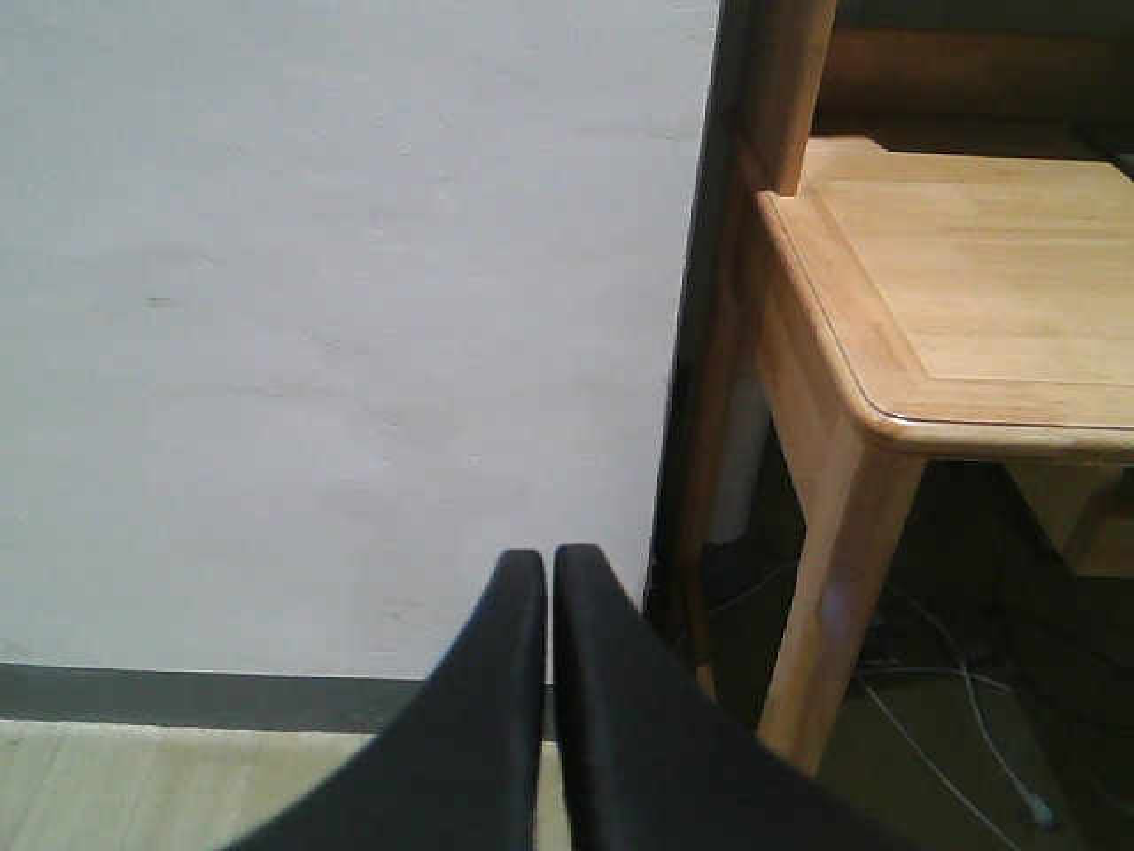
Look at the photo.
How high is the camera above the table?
Approx. 28.0 centimetres
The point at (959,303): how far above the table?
Approx. 0.0 centimetres
